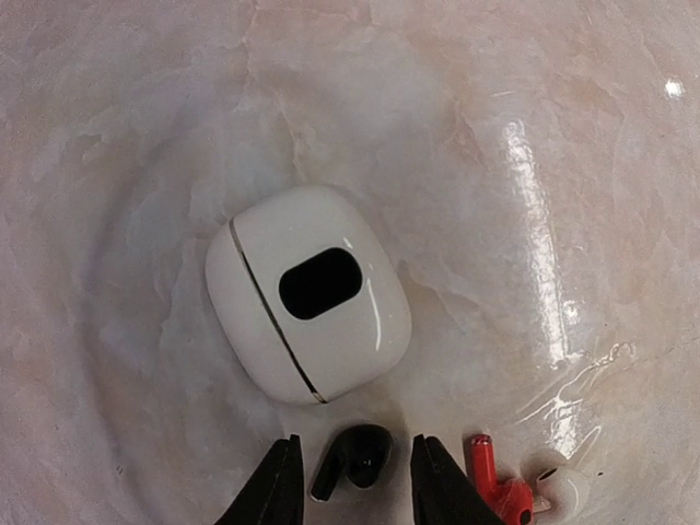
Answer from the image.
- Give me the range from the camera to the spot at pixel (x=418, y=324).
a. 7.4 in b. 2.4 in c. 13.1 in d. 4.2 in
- d
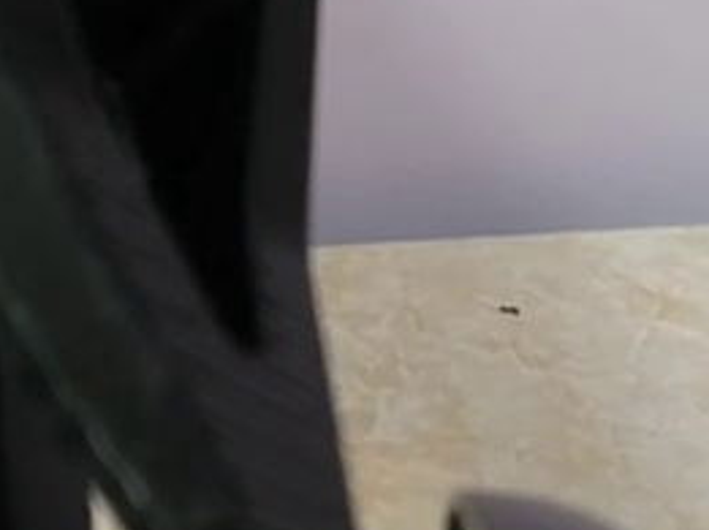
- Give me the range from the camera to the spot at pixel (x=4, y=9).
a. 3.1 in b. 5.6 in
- a
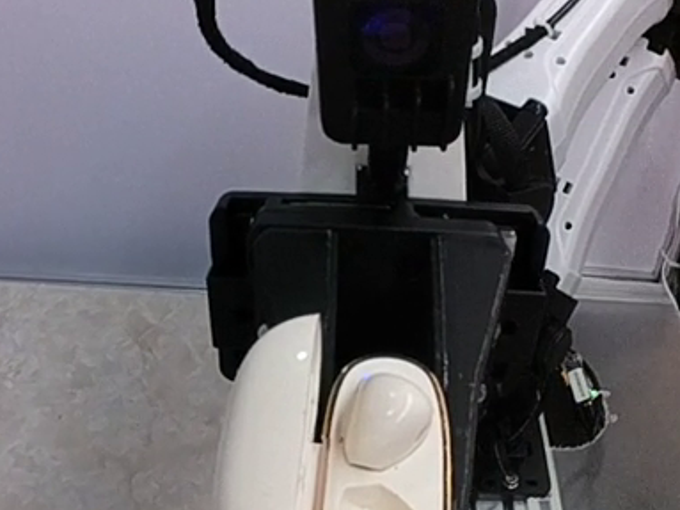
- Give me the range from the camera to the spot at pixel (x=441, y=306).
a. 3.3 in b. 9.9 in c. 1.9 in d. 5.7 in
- d
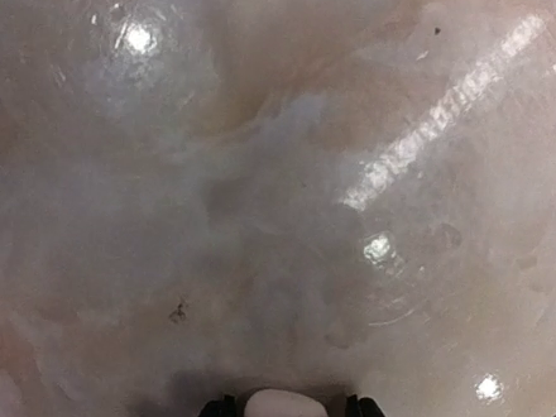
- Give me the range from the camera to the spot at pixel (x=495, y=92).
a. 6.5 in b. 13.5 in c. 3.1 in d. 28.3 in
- c
